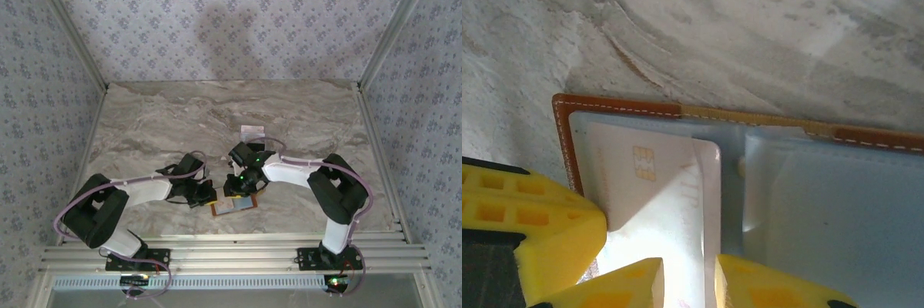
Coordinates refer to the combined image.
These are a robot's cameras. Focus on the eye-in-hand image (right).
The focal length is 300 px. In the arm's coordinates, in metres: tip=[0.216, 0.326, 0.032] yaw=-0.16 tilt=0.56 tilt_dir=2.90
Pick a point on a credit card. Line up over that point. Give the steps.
Credit card: pixel (663, 194)
Spot straight below the gripper: (702, 253)
Error right in the picture ≈ -0.015 m
Error up in the picture ≈ 0.019 m
Picture right, in the arm's axes = (cos(yaw), sin(yaw)) = (cos(-0.16), sin(-0.16)) = (0.987, -0.159)
Picture up, in the arm's axes = (-sin(yaw), cos(yaw)) = (0.159, 0.987)
Move = error right · picture right + error up · picture up = -0.015 · (0.987, -0.159) + 0.019 · (0.159, 0.987) = (-0.012, 0.021) m
Goal = tip + move = (0.216, 0.326) + (-0.012, 0.021) = (0.204, 0.347) m
Distance to move = √((-0.012)² + 0.021²) = 0.024 m
Lined up already (within 0.02 m)? 0.024 ≥ 0.02, so no
